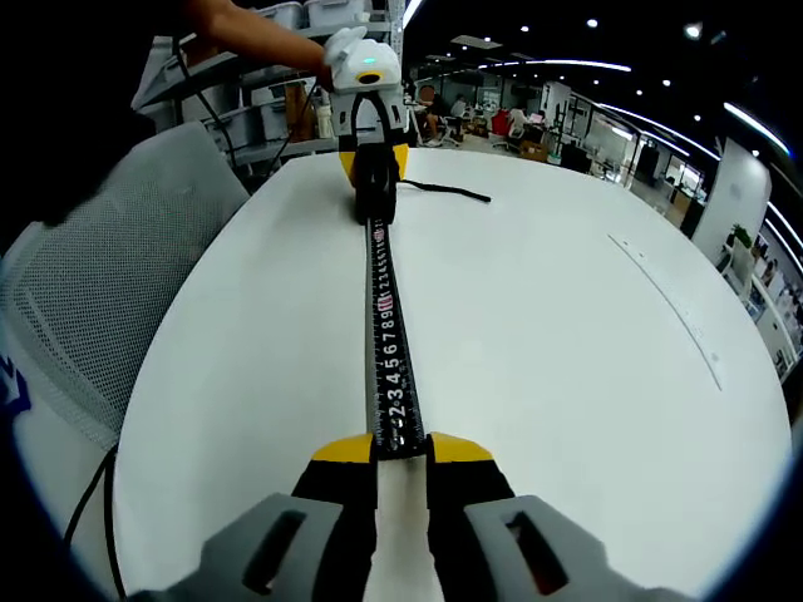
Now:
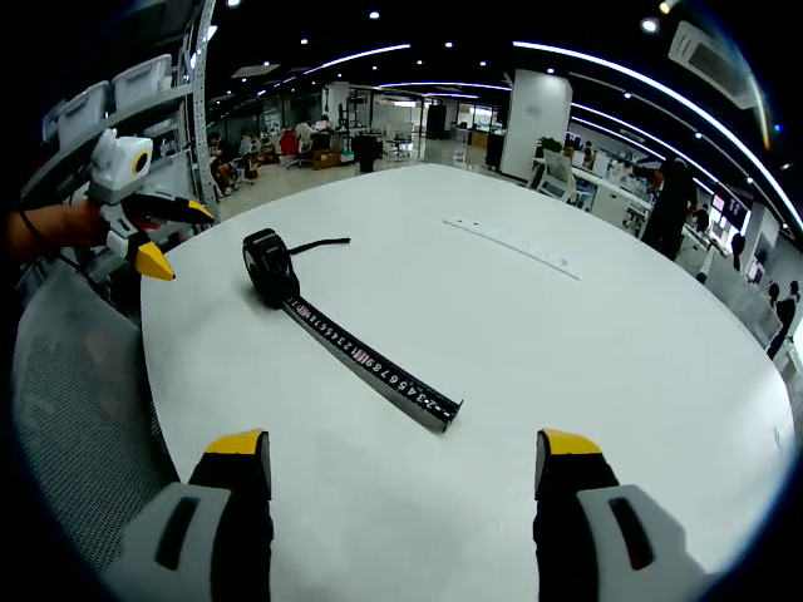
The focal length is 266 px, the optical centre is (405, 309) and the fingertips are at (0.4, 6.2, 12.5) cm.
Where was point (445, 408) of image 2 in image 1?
[405, 414]
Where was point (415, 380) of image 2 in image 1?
[408, 368]
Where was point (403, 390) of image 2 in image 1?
[385, 369]
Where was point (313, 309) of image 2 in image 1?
[386, 235]
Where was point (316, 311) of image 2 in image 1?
[387, 239]
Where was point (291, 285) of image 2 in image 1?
[387, 204]
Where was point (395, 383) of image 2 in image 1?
[388, 355]
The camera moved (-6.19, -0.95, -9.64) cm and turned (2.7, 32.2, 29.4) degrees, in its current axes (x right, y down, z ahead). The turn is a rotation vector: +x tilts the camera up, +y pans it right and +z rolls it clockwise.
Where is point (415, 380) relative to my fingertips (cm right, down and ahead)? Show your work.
In image 1: (408, 368)
Lens distortion: small
With the camera's turn undone = (408, 368) rotated by (-2.7, -32.2, -29.4) degrees = (288, 421)
Shift in x = 288 - 415 = -127 px
Pixels from centre = 288 - 405 = -117 px
Depth = (focal length * move right - pixels from centre * move ahead) / shift = (266 * (-6.19) - (-117) * (-9.64)) / (-127) = (-1646.54 - 1127.88) / (-127) = -2774.42 / (-127) = 21.8 cm
Right of the camera ≈ 0.9 cm
Down from the camera ≈ 6.0 cm
Offset = (right, down, depth) - fingertips = (0.9, 6.0, 21.8) - (0.4, 6.2, 12.5) = (0.5, -0.2, 9.3) cm
Between the fingers? no
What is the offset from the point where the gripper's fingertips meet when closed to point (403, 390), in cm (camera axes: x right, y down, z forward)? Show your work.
In image 1: (385, 369)
Lens distortion: small
With the camera's turn undone = (385, 369) rotated by (-2.7, -32.2, -29.4) degrees = (263, 441)
Shift in x = 263 - 403 = -140 px
Pixels from centre = 263 - 405 = -142 px
Depth = (focal length * move right - pixels from centre * move ahead) / shift = (266 * (-6.19) - (-142) * (-9.64)) / (-140) = (-1646.54 - 1368.88) / (-140) = -3015.42 / (-140) = 21.5 cm
Right of the camera ≈ -0.1 cm
Down from the camera ≈ 6.8 cm
Offset = (right, down, depth) - fingertips = (-0.1, 6.8, 21.5) - (0.4, 6.2, 12.5) = (-0.5, 0.6, 9.0) cm
Between the fingers? no
